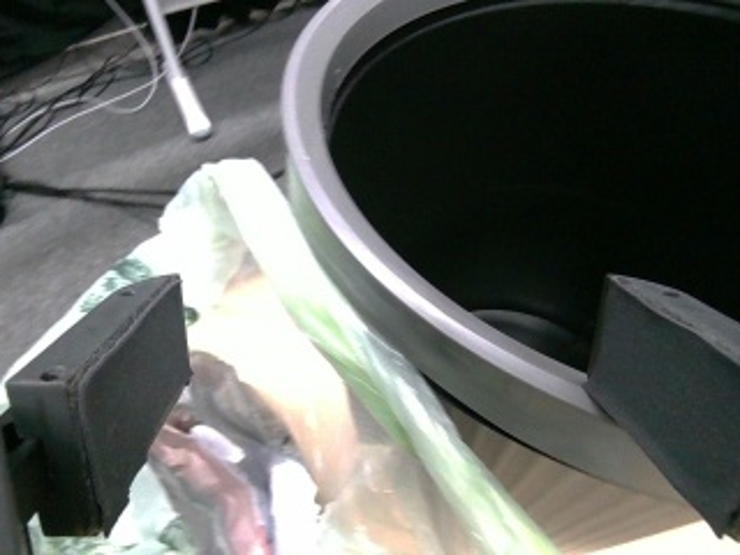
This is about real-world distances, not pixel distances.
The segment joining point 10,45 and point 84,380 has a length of 212 cm.
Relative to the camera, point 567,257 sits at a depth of 36 cm.
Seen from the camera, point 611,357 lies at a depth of 9 cm.
